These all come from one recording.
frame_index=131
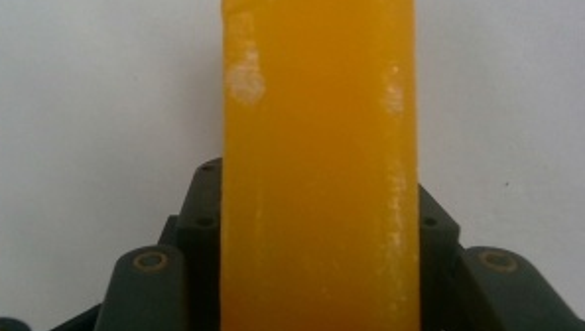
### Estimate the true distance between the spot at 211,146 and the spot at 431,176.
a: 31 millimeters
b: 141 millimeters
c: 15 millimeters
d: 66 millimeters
d: 66 millimeters

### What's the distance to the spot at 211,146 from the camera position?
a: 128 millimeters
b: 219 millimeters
a: 128 millimeters

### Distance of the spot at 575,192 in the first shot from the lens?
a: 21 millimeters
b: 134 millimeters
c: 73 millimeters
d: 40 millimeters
b: 134 millimeters

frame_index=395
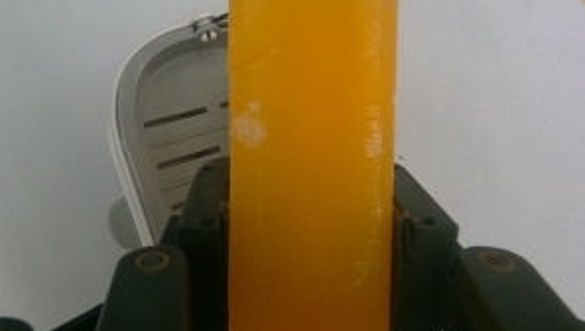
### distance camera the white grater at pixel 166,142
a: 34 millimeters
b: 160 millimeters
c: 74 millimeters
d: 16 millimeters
b: 160 millimeters

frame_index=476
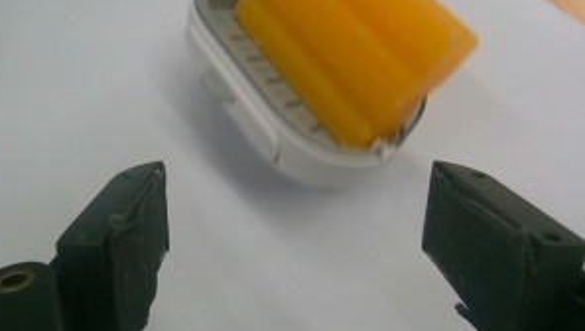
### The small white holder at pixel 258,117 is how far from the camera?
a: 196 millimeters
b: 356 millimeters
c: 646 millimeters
a: 196 millimeters

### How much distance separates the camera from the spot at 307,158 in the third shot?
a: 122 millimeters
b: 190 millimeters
b: 190 millimeters

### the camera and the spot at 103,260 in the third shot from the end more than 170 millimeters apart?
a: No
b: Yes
a: No

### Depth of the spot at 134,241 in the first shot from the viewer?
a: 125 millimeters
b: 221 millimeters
a: 125 millimeters

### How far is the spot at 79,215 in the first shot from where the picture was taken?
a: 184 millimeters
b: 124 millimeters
b: 124 millimeters

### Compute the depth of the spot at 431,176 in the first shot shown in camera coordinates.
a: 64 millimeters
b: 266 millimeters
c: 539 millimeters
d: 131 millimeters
d: 131 millimeters

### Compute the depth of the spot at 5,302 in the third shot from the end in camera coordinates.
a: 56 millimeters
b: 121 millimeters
b: 121 millimeters

